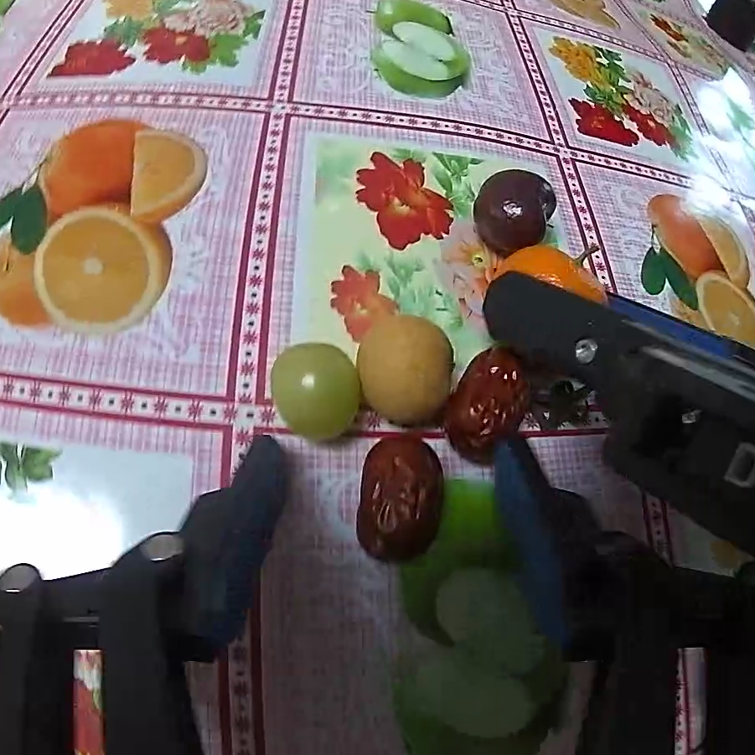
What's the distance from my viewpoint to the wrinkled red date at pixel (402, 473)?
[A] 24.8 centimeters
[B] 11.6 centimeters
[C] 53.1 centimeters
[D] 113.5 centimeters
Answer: [B]
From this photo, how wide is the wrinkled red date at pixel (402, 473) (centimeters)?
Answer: 1.9 centimeters.
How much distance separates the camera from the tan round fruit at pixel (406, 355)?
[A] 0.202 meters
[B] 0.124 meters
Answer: [B]
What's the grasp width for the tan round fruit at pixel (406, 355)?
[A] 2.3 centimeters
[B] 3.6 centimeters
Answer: [A]
